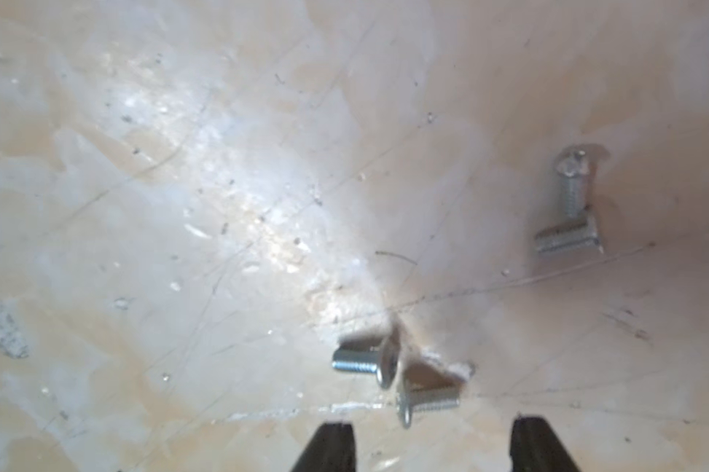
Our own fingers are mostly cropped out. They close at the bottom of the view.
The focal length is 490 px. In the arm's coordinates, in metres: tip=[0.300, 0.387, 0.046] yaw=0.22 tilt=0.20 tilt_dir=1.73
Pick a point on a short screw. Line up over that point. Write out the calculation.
Short screw: at (570, 234)
Spot straight below the gripper: (425, 343)
Offset right in the image ≈ 0.036 m
Offset up in the image ≈ 0.030 m
Image right, in the arm's axes = (cos(yaw), sin(yaw)) = (cos(0.22), sin(0.22)) = (0.976, 0.218)
Image up, in the arm's axes = (-sin(yaw), cos(yaw)) = (-0.218, 0.976)
Move = offset right × image right + offset up × image up = 0.036 × (0.976, 0.218) + 0.030 × (-0.218, 0.976) = (0.029, 0.037) m
New position = tip + move = (0.300, 0.387) + (0.029, 0.037) = (0.329, 0.424) m
Distance to move = √(0.029² + 0.037²) = 0.047 m
Lined up already (within 0.02 m)? 0.047 ≥ 0.02, so no
